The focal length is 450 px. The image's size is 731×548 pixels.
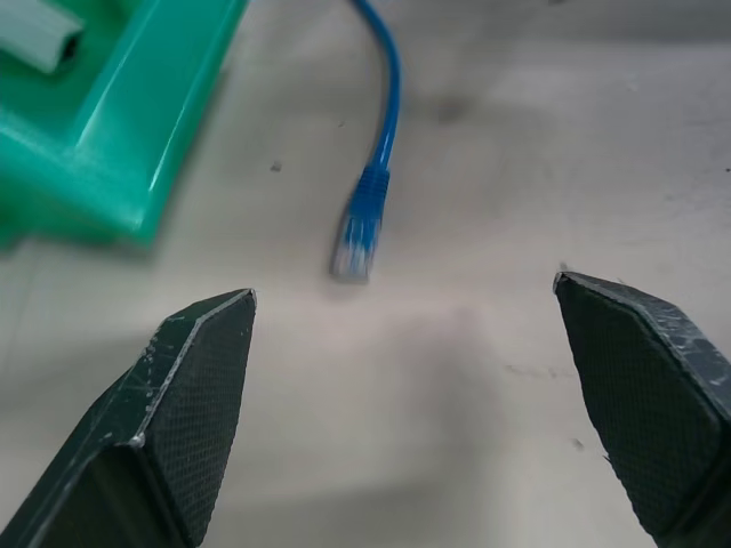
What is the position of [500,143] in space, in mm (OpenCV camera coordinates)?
(48, -48, 160)

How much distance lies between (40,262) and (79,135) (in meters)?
0.050

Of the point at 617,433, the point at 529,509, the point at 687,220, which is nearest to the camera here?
the point at 617,433

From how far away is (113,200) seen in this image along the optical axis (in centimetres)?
12.9

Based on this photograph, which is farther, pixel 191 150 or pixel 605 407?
pixel 191 150

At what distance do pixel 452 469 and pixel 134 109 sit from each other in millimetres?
133

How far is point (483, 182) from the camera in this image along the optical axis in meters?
0.153

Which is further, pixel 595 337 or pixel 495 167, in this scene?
pixel 495 167

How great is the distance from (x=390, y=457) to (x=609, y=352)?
0.061m

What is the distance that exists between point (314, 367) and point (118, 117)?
8.9 cm

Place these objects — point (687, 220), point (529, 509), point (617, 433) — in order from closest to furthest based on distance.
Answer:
1. point (617, 433)
2. point (529, 509)
3. point (687, 220)

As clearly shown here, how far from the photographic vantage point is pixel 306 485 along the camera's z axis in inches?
4.24

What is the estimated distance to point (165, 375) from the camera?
0.208 ft

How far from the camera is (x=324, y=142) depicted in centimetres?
16.2

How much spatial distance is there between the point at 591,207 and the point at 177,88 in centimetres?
14.0

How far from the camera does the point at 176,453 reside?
62 mm

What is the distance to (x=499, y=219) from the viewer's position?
14.6cm

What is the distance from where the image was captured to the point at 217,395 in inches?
3.03

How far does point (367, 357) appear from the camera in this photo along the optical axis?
0.127m

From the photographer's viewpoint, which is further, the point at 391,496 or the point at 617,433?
the point at 391,496

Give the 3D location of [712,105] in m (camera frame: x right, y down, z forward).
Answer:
(0.133, -0.066, 0.171)

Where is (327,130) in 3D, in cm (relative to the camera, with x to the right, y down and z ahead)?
(-1.4, -5.3, 16.5)

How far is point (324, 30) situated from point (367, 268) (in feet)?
0.380
